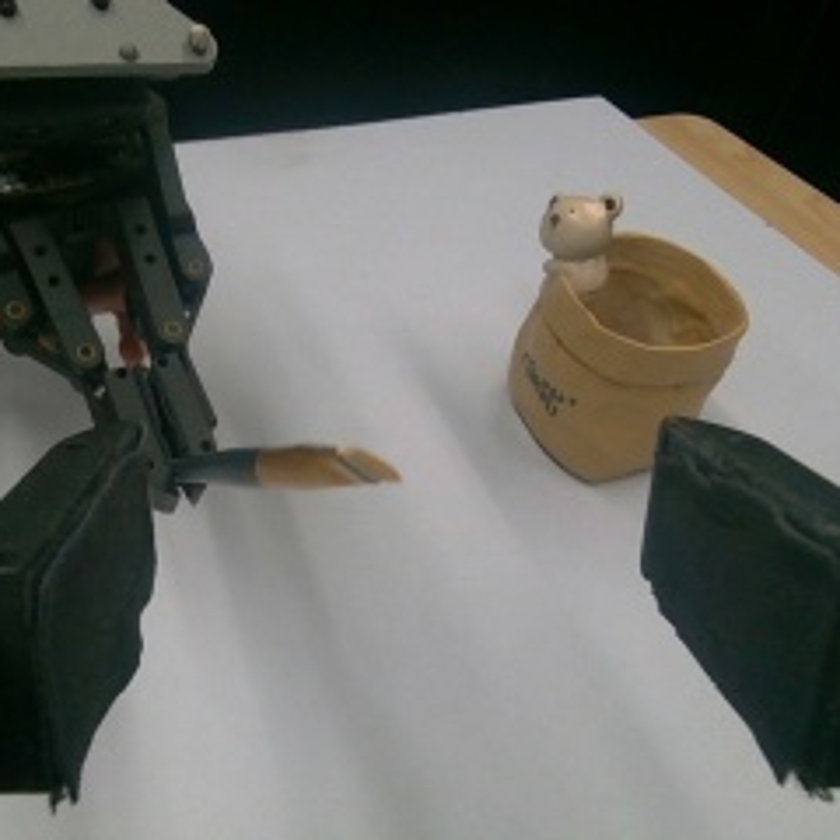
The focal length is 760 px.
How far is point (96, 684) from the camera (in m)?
0.077
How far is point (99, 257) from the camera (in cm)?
24.4
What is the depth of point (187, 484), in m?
0.209
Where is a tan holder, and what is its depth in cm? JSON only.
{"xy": [621, 358], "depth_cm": 27.5}
